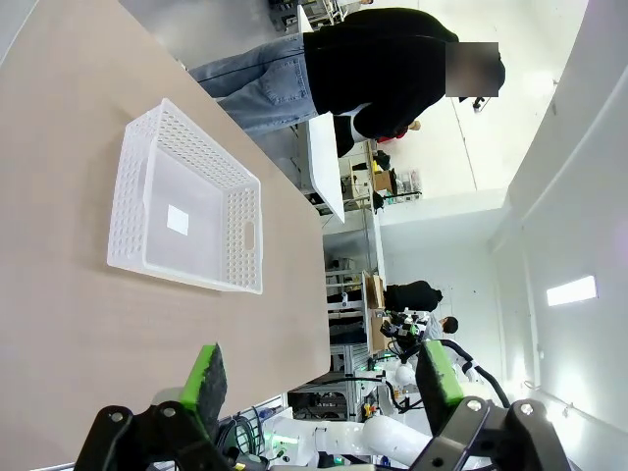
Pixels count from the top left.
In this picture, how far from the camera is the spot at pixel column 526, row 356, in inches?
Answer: Around 140.0in.
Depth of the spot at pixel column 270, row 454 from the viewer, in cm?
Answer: Maybe 91.3cm.
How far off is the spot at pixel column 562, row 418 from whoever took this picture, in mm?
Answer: Maybe 2279mm.
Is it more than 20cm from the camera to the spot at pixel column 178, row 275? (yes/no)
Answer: yes
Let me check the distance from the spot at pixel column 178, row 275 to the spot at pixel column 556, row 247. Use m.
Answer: ~3.264m
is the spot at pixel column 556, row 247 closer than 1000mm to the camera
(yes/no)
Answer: no
